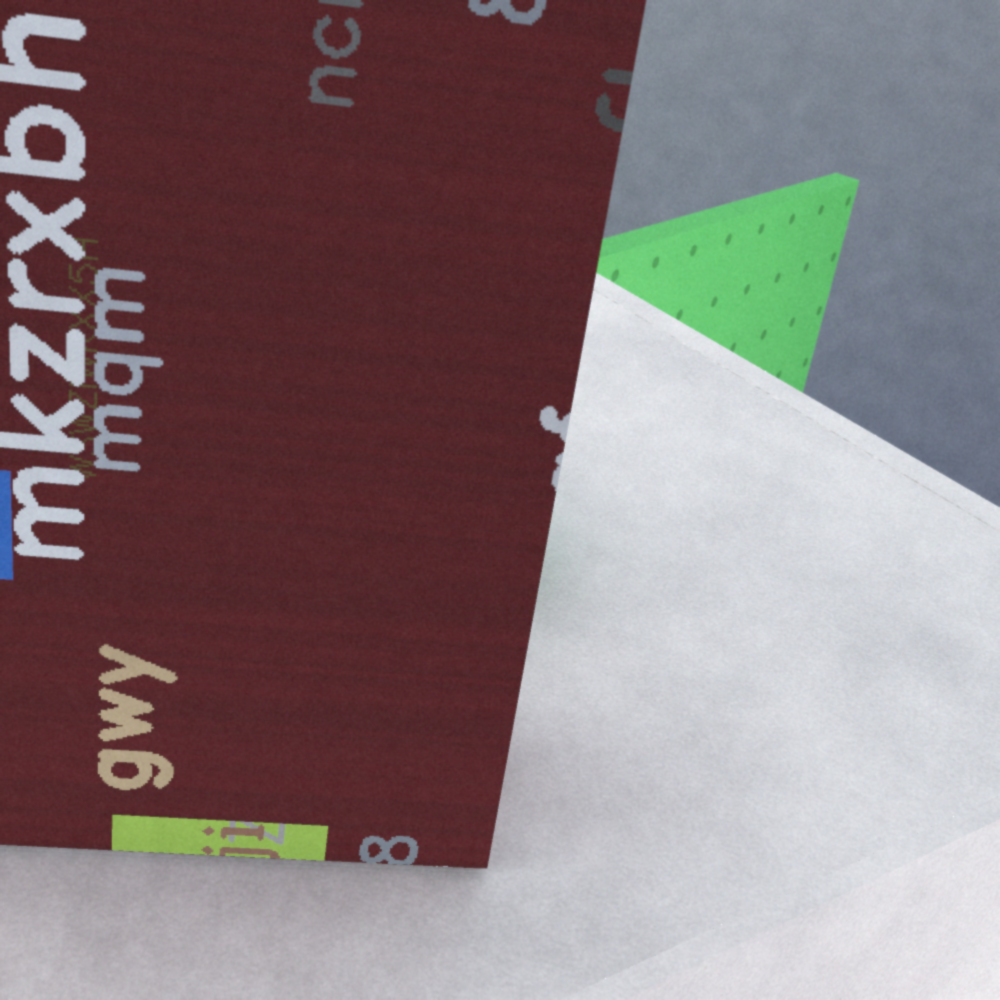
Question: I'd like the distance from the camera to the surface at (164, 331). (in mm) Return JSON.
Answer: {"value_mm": 161}

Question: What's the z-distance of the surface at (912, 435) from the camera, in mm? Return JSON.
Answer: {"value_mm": 3085}

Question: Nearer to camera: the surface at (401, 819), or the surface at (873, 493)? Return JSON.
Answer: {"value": "surface at (401, 819)"}

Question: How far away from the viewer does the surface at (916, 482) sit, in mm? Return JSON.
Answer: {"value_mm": 339}

